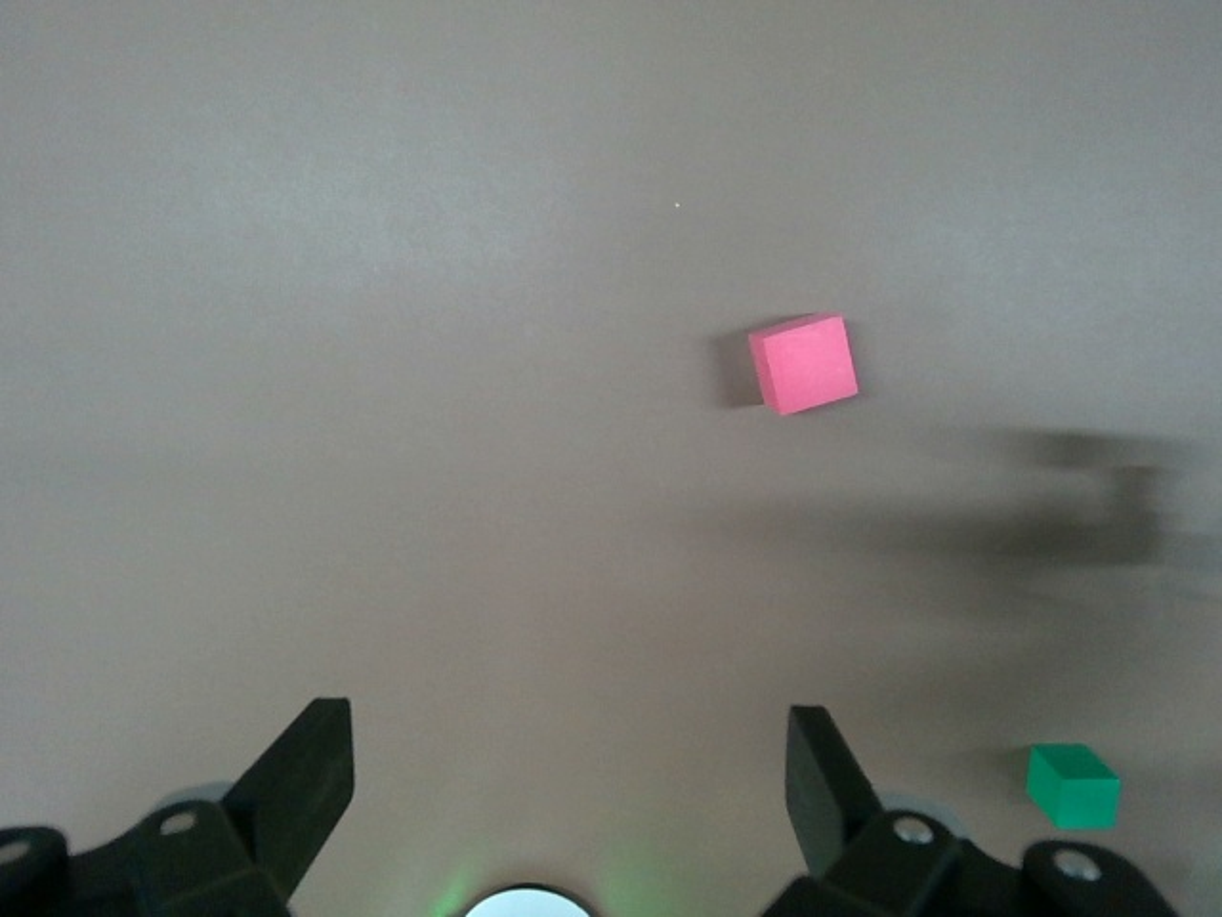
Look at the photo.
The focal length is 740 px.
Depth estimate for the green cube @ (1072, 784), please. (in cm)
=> 62.4
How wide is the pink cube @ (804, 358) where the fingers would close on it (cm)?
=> 6.7
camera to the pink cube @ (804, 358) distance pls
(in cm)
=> 53.6
